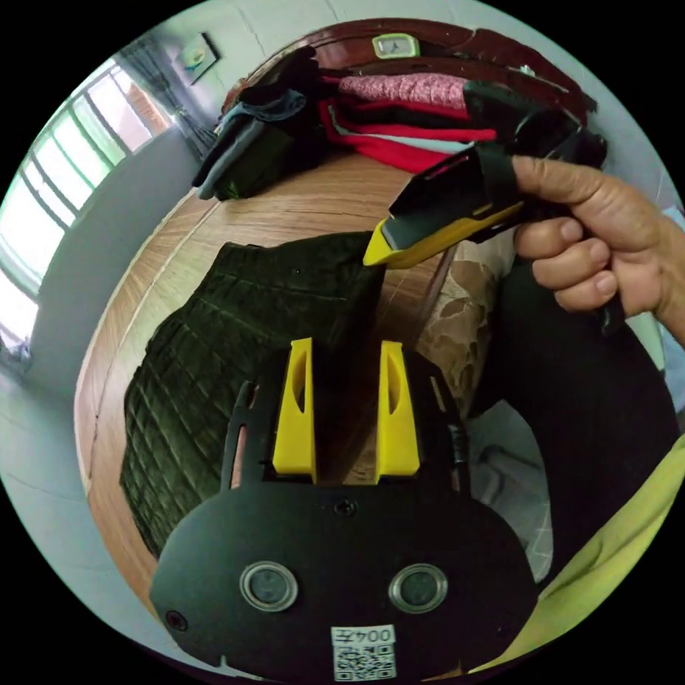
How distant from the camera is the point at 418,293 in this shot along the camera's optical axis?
34.3 centimetres

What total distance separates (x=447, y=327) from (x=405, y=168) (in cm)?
56.4

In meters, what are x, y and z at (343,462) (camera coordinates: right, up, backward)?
(0.002, -0.173, -0.271)

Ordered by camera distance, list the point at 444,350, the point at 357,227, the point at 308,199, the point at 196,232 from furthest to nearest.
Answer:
the point at 196,232 > the point at 308,199 > the point at 357,227 > the point at 444,350

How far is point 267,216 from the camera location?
605 mm

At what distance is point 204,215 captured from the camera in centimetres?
83.5

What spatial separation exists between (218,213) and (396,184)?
0.807 meters

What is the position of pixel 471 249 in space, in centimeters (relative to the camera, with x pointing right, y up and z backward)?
(25.9, 19.0, -34.8)

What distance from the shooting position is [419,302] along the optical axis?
0.337 m

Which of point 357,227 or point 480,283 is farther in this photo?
point 357,227

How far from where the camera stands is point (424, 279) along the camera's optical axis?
1.147 ft

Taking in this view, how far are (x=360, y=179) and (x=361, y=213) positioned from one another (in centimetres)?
21.3

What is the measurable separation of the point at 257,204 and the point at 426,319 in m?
0.771

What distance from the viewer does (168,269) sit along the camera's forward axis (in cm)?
72.7

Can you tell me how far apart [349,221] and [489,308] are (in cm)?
37.8

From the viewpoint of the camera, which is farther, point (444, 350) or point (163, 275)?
point (163, 275)

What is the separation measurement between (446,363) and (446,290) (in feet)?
0.418

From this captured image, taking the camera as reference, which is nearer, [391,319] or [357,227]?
[391,319]

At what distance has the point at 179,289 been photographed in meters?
0.616

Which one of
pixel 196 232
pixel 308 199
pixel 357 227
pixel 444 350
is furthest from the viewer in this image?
pixel 196 232

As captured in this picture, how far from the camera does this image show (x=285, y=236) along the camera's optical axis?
0.523 meters

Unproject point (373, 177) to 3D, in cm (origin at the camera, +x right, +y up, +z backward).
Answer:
(9.7, 52.8, -54.2)

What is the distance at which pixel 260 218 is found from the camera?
2.014 ft
